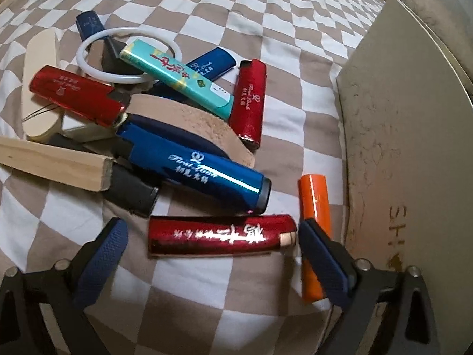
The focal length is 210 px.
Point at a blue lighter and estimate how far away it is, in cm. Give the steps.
Position in the image: (243, 188)
Opposite edges: (184, 185), (199, 151)
Span in the image = √((199 - 184)² + (185 - 151)²) = 37 px
True span ≈ 1.8 cm
Depth = focal length × true span / span in the image = 210 × 1.8 / 37 = 10.2 cm
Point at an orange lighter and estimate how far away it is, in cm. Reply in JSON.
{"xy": [313, 186], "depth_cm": 12.2}
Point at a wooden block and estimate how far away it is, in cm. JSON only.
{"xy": [87, 171], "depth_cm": 8.9}
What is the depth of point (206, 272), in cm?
10.0
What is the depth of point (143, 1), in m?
0.180
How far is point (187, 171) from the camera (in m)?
0.100
